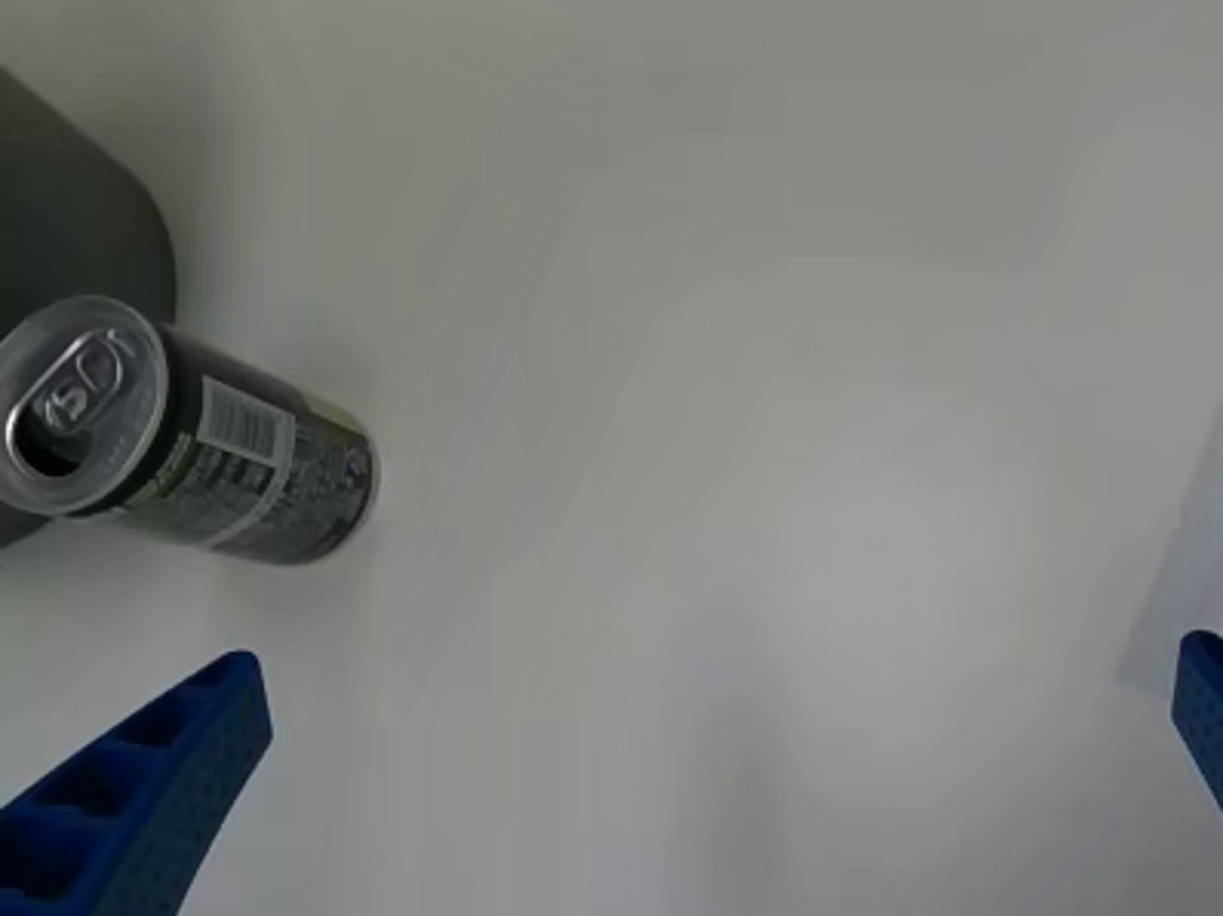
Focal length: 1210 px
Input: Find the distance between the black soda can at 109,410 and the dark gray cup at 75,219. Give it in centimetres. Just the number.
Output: 11.0
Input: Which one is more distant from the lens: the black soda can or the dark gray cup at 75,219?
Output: dark gray cup
